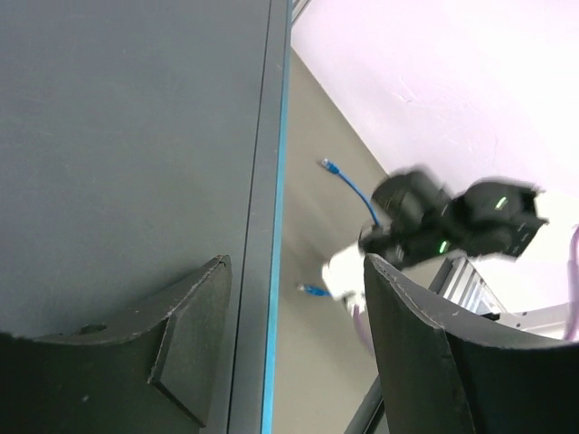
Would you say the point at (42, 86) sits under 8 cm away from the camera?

No.

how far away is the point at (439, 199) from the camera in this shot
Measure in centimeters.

39.4

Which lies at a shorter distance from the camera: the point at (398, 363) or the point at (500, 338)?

point at (500, 338)

